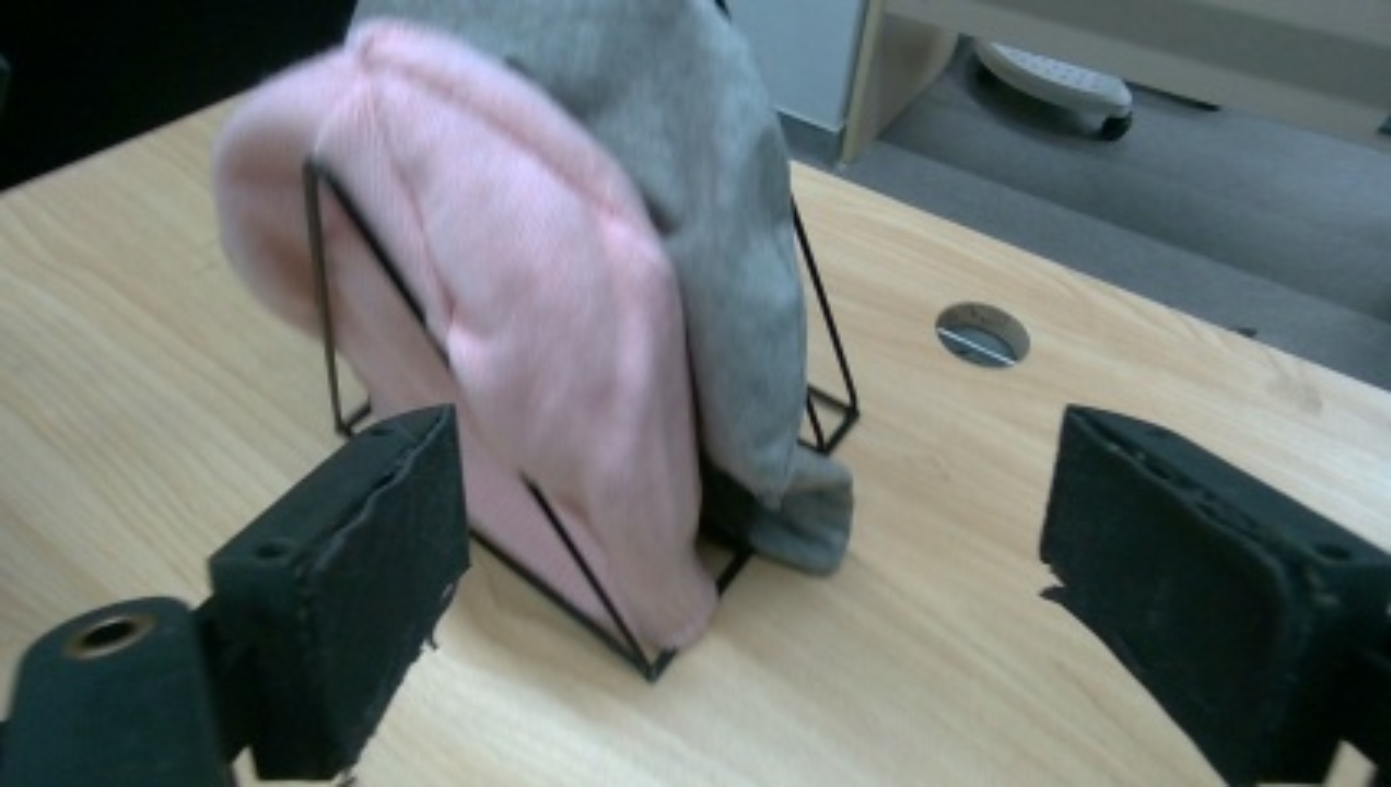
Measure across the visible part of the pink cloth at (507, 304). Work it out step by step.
Physical size ~ 15.7 cm
Edges: (285, 72), (698, 503)
Apparent size = sqrt((698 - 285)**2 + (503 - 72)**2) = 597 px
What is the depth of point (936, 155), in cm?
156.2
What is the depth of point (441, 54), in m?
0.167
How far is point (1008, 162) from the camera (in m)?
1.545
